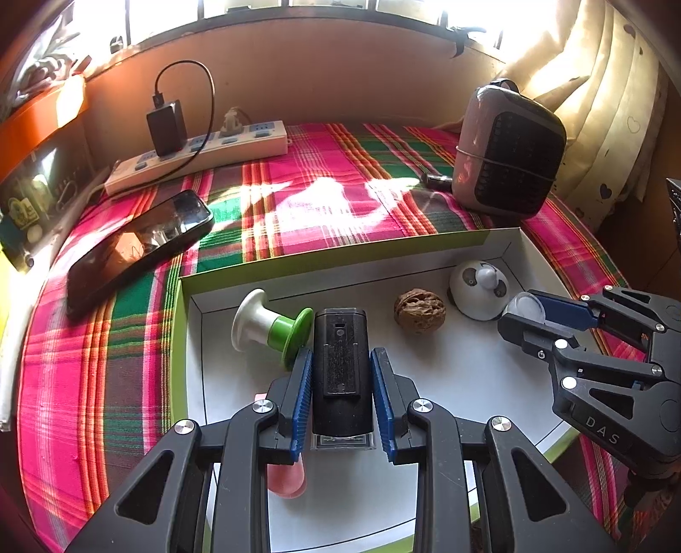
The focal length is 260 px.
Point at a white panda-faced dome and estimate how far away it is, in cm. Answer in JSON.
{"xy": [479, 289], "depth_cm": 15.0}
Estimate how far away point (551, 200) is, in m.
0.30
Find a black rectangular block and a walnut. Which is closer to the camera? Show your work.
Black rectangular block: pixel (341, 362), depth ≈ 10.7 cm
Walnut: pixel (419, 313), depth ≈ 13.0 cm
Comparison: 10.7 < 13.0
Answer: black rectangular block
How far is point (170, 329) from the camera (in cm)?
13.9
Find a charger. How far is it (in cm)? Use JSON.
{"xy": [167, 129], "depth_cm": 21.9}
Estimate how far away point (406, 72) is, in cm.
33.0
